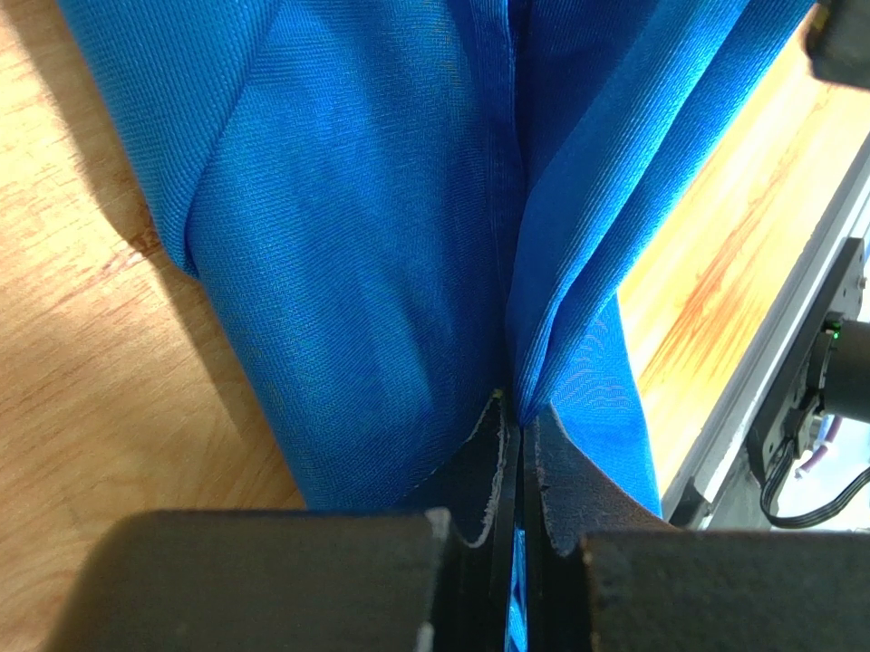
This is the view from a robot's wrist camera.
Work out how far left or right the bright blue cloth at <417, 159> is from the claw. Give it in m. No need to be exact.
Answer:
0.02 left
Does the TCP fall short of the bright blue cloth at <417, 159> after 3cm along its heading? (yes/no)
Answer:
no
